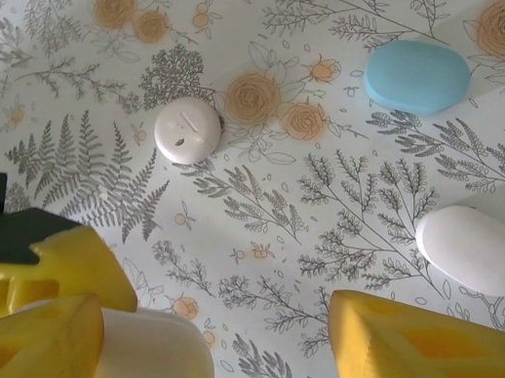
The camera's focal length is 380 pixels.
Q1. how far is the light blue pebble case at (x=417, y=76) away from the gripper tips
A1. 205 millimetres

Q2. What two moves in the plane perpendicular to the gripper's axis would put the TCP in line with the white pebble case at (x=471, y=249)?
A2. 146 millimetres to the right / 61 millimetres down

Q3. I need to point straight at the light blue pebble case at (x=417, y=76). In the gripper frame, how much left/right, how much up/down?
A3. 126 millimetres to the right / 24 millimetres up

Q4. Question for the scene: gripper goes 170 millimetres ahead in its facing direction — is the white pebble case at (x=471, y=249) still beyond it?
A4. no

